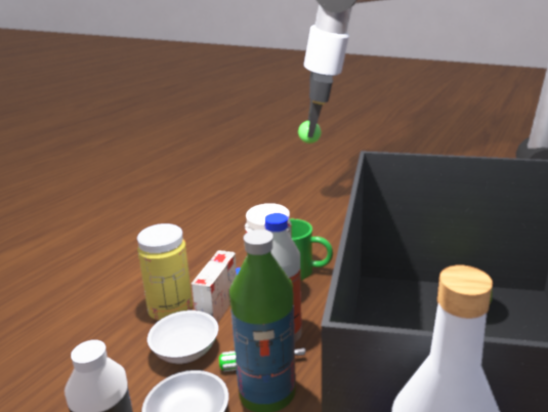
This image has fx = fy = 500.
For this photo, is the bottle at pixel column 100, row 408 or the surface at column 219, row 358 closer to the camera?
The bottle at pixel column 100, row 408.
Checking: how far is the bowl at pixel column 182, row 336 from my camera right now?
720 mm.
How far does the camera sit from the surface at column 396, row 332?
379 mm.
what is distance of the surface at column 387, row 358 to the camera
390 mm.
